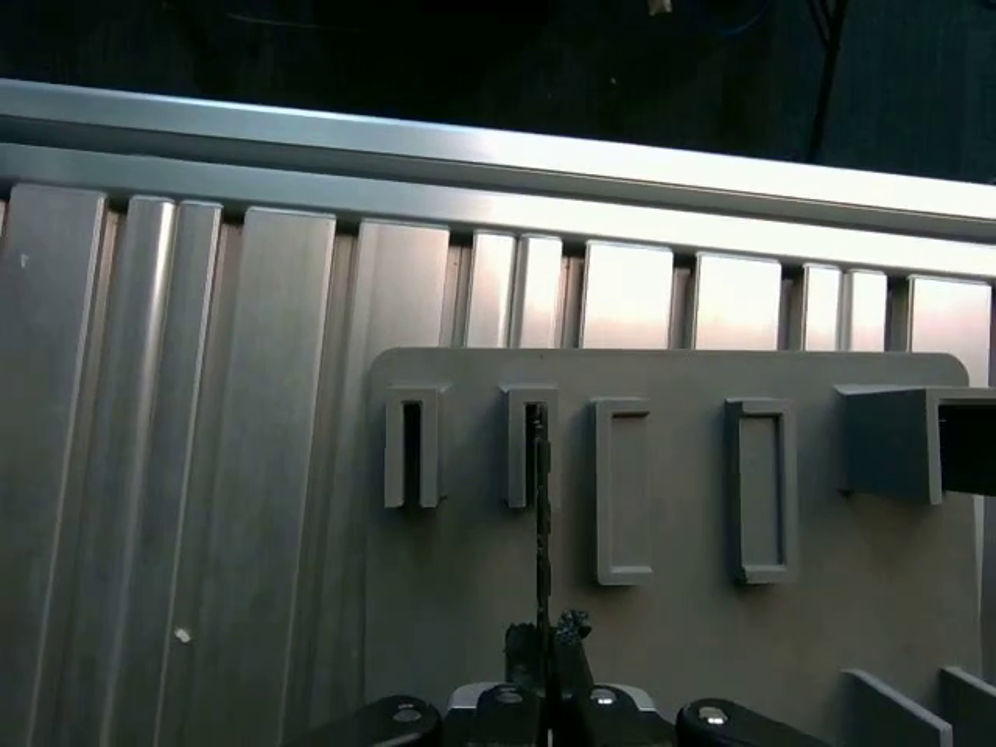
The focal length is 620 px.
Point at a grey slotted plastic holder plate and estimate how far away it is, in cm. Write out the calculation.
Pixel: (876, 598)
Opposite edges: (368, 540), (974, 546)
Size in the image = sqrt((974 - 368)**2 + (546 - 540)**2) = 606 px
Actual size ~ 20.7 cm
Depth = focal length * actual size / size in the image = 620 * 20.7 / 606 = 21.2 cm
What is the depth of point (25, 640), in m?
0.20
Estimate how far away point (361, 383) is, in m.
0.21
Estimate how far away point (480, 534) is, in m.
0.20
